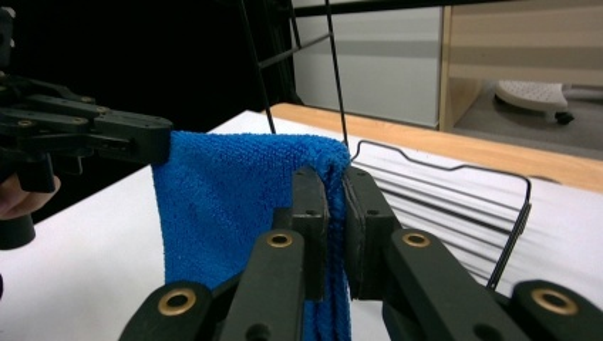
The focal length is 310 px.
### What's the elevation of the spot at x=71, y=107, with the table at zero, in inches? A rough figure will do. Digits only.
8

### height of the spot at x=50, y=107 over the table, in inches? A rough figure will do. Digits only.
8

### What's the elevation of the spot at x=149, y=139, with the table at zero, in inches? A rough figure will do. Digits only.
7

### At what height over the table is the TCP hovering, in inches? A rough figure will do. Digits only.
7

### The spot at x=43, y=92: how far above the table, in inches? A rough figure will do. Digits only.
9

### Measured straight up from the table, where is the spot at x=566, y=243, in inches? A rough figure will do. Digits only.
0

